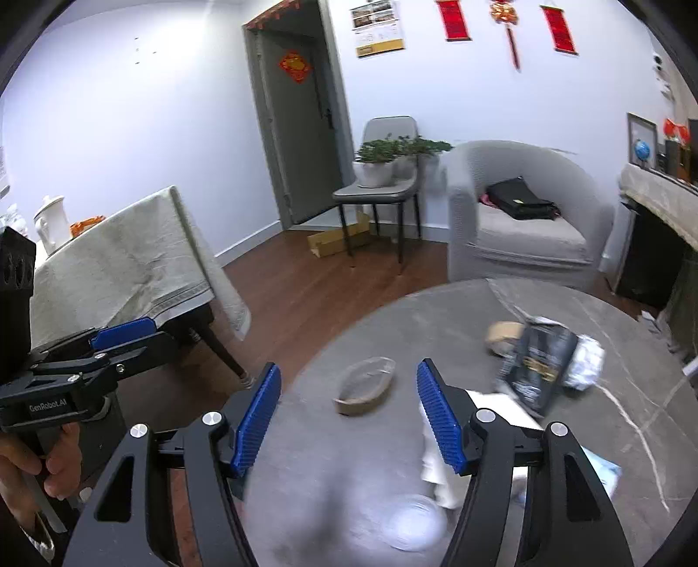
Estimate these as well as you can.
what depth is the tape roll located at [501, 333] at
Answer:
About 21.9 cm
Let me check the distance from the crushed paper cup located at [364, 386] to the black foil bag located at [538, 367].
Answer:
About 15.1 cm
Work out which of pixel [181, 211] and the black foil bag located at [538, 367] is closer to the camera.
Answer:
The black foil bag located at [538, 367]
